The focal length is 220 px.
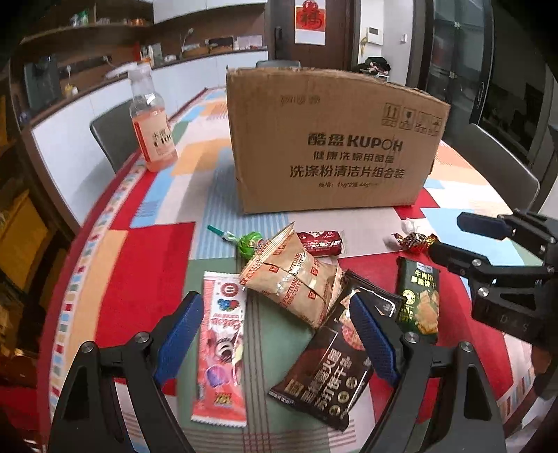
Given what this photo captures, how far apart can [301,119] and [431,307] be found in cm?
20.2

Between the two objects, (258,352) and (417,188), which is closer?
(258,352)

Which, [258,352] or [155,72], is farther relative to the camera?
[155,72]

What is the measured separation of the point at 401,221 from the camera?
23.7 centimetres

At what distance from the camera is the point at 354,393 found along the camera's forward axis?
108 millimetres

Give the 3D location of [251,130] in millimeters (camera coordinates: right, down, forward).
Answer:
(-21, -90, 164)

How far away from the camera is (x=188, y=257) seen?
205 millimetres

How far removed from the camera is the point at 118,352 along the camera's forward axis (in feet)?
0.19

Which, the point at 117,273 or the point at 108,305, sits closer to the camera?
the point at 108,305

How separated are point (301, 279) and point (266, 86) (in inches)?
5.88

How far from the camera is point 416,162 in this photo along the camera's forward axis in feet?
0.64

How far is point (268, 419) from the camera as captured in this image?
11.0cm

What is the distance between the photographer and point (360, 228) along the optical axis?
0.751 feet

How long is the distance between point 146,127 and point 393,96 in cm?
33.9

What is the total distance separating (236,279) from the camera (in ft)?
0.58

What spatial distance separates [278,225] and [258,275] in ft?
0.31

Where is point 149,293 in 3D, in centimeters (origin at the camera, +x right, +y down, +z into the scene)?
(-12.2, 5.4, 17.6)

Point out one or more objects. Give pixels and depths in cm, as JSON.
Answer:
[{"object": "pink packet", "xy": [219, 348], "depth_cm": 13.6}, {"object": "tan biscuit bag", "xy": [296, 278], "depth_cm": 15.0}, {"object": "cardboard box", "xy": [331, 139], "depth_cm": 17.5}, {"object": "dark cracker packet", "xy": [331, 365], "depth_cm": 12.5}, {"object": "green lollipop", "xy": [243, 242], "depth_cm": 19.1}, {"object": "small red bar", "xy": [321, 242], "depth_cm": 19.5}]
